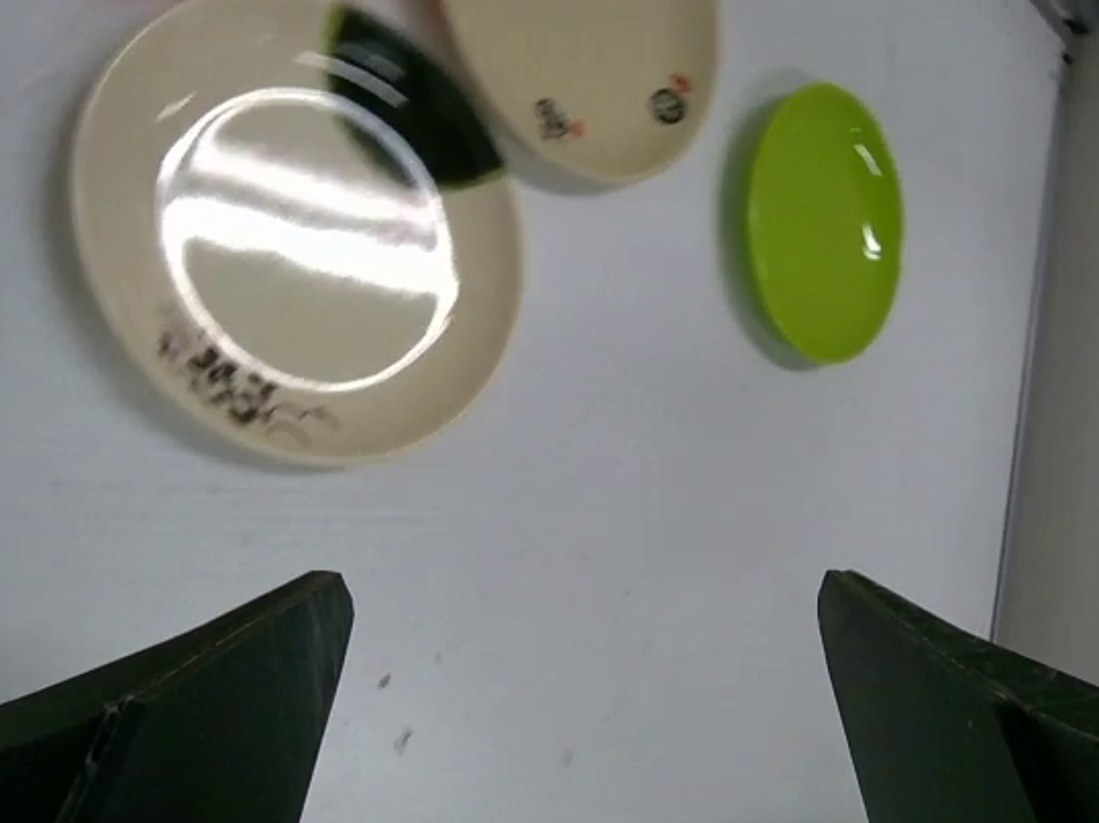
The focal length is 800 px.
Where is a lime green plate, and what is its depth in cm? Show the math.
Position in the image: (824, 223)
Opposite edges: (825, 84), (825, 361)
Apparent size = 361 - 84 = 277 px
Actual size ~ 14.8 cm
Depth = focal length * actual size / apparent size = 800 * 14.8 / 277 = 42.7 cm
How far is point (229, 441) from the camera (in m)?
0.260
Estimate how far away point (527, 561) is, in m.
0.347
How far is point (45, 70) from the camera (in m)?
0.218
